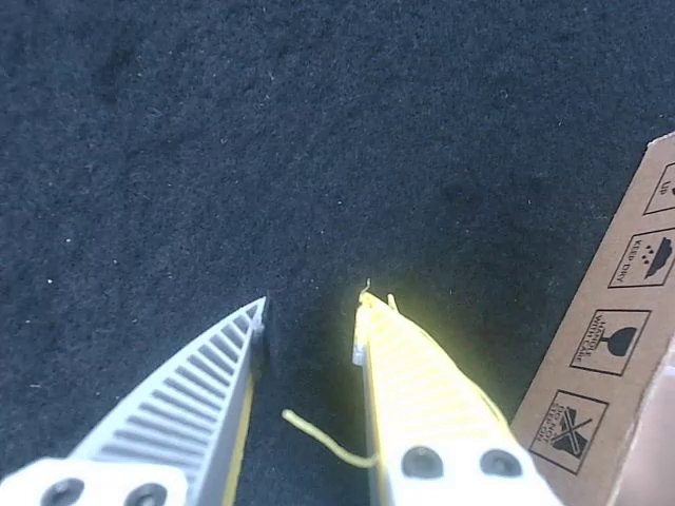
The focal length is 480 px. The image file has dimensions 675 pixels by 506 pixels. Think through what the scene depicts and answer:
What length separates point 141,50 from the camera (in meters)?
0.16

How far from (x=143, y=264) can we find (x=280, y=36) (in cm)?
9.3

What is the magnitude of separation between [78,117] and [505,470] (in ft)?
0.51

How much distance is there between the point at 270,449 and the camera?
154 millimetres

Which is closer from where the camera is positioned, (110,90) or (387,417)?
(387,417)

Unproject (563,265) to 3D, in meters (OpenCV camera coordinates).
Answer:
(0.089, 0.007, 0.180)

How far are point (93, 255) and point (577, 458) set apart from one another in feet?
0.51

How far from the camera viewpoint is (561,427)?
0.483 ft

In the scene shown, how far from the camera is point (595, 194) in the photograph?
0.19 m

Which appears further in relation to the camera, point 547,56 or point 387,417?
point 547,56

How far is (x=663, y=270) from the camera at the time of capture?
145 millimetres

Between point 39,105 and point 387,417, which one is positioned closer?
point 387,417

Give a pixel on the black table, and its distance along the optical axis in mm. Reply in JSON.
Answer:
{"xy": [212, 127], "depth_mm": 163}

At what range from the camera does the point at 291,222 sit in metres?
0.16

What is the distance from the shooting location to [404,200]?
0.566 ft

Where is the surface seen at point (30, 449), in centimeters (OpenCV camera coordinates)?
(-8.7, 6.0, 14.2)

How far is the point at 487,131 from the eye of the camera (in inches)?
7.16

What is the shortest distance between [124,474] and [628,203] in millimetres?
187
